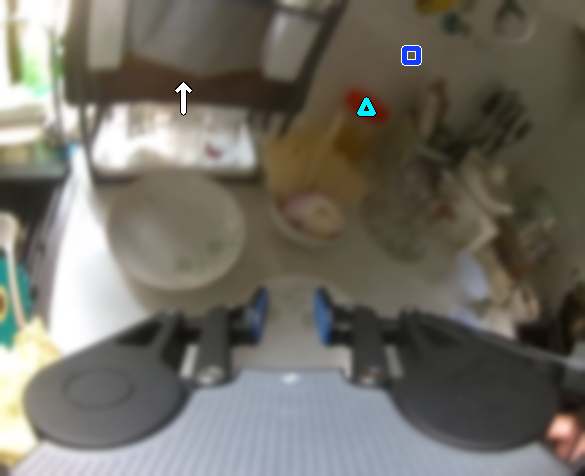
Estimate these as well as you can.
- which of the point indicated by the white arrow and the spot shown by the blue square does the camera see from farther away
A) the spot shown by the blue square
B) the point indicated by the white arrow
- A
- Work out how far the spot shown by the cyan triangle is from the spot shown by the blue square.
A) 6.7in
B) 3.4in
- A
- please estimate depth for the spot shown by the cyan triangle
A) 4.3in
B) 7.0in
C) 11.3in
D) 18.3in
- D
